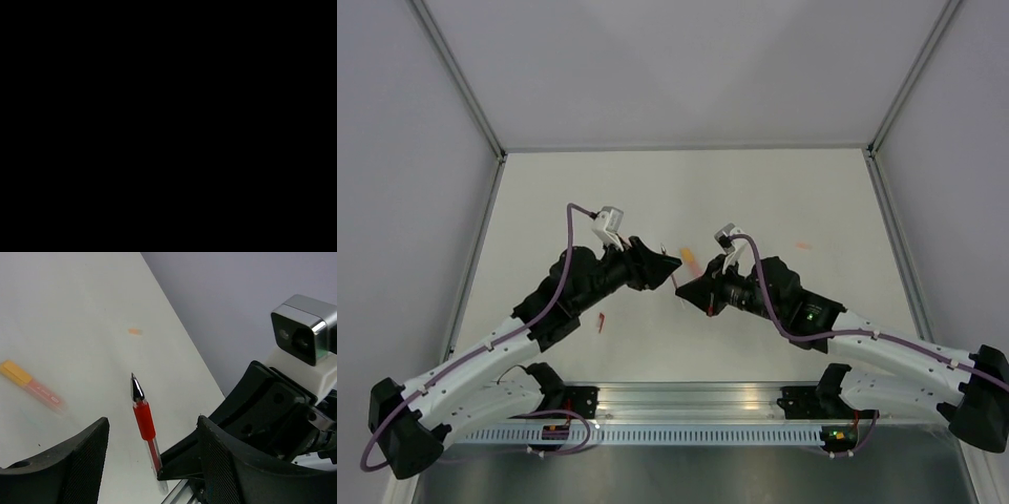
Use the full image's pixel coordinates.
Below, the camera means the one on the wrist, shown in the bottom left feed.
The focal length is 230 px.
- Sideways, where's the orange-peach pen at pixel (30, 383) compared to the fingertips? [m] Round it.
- Left 0.19 m.
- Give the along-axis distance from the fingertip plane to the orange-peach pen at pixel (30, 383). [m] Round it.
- 0.15 m.
